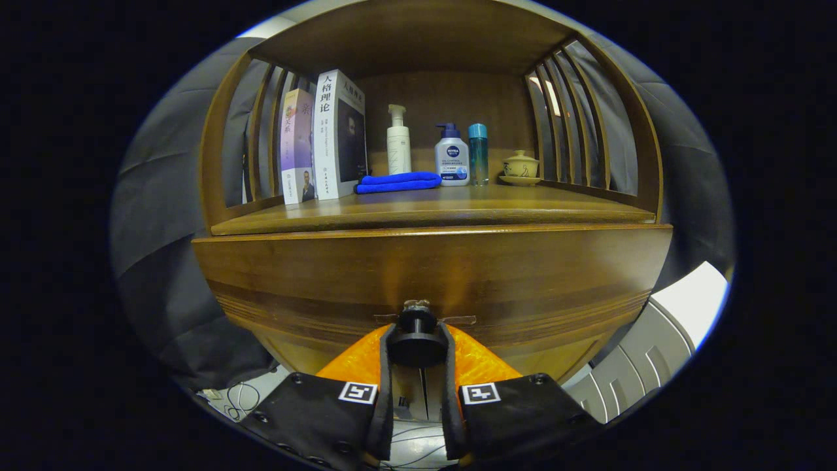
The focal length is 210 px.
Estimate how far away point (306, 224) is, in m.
0.16
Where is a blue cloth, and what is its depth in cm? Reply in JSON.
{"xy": [416, 180], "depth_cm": 32.6}
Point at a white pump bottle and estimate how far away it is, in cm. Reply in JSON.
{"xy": [396, 133], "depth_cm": 34.6}
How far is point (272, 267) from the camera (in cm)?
15.7
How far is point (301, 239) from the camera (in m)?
0.14
